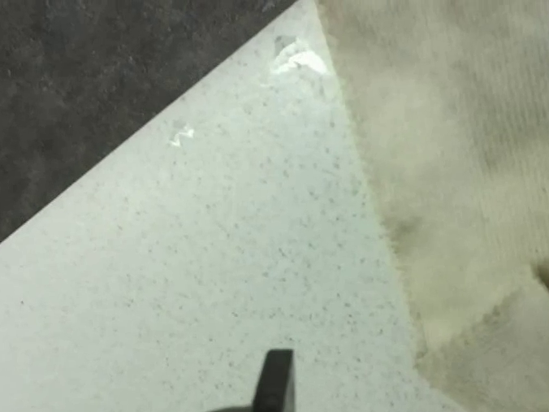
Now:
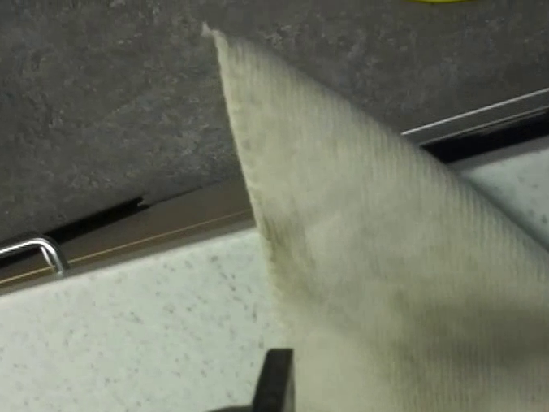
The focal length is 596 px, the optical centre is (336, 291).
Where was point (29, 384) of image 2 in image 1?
[151, 229]
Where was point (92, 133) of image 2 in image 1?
hidden
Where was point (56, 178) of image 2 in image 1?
hidden
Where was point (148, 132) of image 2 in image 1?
hidden
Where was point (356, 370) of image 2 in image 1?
[429, 110]
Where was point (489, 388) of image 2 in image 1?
out of view
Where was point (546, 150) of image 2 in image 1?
out of view
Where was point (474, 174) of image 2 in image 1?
out of view
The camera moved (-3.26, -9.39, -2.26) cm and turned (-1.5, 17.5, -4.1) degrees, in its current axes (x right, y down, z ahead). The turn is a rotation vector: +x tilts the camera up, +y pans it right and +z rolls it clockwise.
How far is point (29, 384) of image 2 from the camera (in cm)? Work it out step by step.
Same point in image 1: (151, 229)
Lens distortion: small
With the camera's turn undone = (151, 229) rotated by (1.5, -17.5, 4.1) degrees = (-72, 179)
Disparity in y = 179 - 384 = -205 px
Pixels from centre = 179 - 291 = -112 px
Depth = (focal length × move down - pixels from centre × move ahead) / disparity = (596 × (-9.39) - (-112) × (-2.26)) / (-205) = (-5596.44 - 253.12) / (-205) = -5849.56 / (-205) = 28.5 cm
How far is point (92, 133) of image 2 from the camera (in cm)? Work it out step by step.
Same point in image 1: hidden, so can't triangulate
Depth by eye ≈ 125.1 cm
